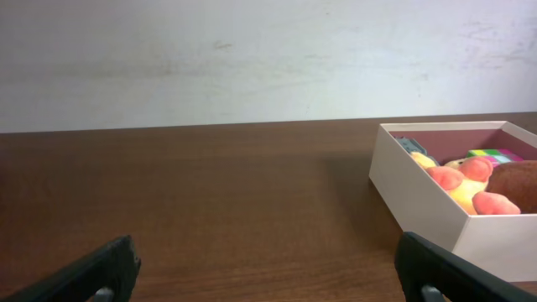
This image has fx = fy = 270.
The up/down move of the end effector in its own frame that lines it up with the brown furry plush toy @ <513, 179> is 0.08 metres down.
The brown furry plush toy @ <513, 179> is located 0.33 metres from the end effector's fingertips.
